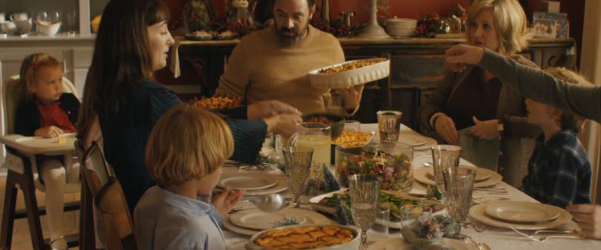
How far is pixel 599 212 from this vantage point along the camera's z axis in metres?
2.16

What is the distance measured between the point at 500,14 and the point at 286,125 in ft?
3.41

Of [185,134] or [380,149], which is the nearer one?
[185,134]

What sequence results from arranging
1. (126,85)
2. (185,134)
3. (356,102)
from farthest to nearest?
(356,102) > (126,85) > (185,134)

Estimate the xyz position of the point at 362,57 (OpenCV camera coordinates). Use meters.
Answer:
(0.33, -0.36, 5.12)

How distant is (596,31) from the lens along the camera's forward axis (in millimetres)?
4914

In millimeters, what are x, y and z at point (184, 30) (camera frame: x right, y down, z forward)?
(-616, -502, 5119)

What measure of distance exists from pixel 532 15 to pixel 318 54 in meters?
2.00

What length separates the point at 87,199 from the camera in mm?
2797

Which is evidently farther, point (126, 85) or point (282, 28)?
point (282, 28)

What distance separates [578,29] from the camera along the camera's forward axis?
554 centimetres

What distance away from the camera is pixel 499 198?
8.50 ft

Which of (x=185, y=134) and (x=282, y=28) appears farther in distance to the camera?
(x=282, y=28)

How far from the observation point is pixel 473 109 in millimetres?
3655

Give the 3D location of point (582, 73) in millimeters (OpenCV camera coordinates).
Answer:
(1509, -277, 5099)

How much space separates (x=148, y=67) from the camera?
2.83 metres

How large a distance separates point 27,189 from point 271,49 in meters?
1.17

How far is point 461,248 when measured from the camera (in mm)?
2082

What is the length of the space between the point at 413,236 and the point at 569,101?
103cm

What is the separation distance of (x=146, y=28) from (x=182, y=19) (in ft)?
8.07

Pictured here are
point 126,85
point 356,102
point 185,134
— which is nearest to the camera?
point 185,134

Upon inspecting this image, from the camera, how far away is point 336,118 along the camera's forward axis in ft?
10.4

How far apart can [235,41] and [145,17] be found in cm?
212
